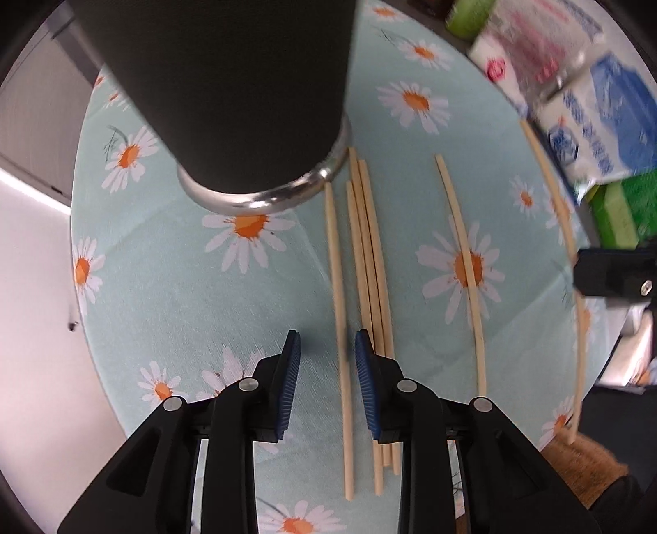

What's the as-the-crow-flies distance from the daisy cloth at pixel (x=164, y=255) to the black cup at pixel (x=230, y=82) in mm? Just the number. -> 113
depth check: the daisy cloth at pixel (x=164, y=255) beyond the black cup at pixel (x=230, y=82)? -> Yep
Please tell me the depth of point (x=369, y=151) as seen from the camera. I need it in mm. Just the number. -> 145
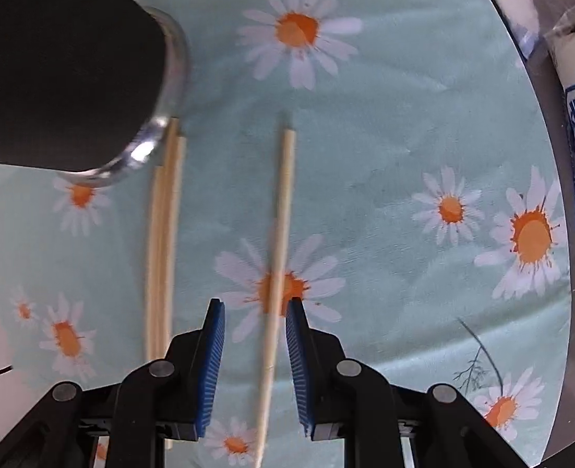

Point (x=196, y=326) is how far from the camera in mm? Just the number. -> 181
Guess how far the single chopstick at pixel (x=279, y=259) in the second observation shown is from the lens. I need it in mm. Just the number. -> 172
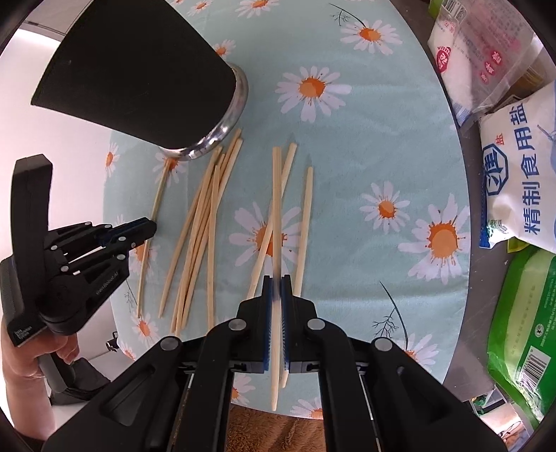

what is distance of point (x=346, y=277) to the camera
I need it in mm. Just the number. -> 142
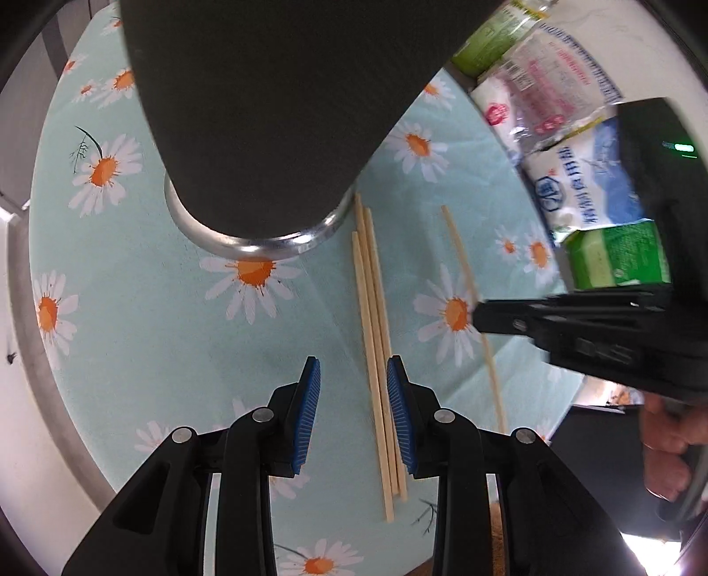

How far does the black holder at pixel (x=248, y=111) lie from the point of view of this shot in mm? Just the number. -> 48
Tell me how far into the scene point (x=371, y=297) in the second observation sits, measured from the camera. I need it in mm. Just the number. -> 167
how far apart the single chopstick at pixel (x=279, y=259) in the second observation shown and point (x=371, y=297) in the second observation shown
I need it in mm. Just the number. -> 54
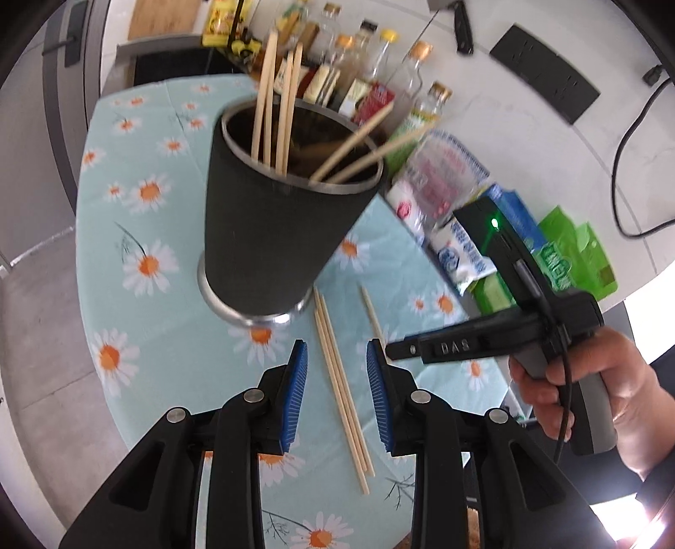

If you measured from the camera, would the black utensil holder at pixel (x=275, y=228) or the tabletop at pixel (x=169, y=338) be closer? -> black utensil holder
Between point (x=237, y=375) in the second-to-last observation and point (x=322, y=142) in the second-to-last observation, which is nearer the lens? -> point (x=322, y=142) in the second-to-last observation
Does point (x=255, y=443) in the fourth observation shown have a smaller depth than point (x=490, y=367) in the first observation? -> Yep
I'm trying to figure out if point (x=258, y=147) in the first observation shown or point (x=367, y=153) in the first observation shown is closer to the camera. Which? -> point (x=258, y=147) in the first observation shown
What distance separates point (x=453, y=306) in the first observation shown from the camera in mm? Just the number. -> 135
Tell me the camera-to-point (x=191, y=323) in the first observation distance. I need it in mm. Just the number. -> 126
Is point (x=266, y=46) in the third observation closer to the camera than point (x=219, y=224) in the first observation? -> Nope
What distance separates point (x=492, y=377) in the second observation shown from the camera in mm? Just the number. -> 160
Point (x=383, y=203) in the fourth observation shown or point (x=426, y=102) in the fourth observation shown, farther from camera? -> point (x=426, y=102) in the fourth observation shown
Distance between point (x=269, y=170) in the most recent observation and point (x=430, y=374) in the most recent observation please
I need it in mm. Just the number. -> 276
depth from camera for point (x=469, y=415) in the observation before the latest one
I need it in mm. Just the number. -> 173
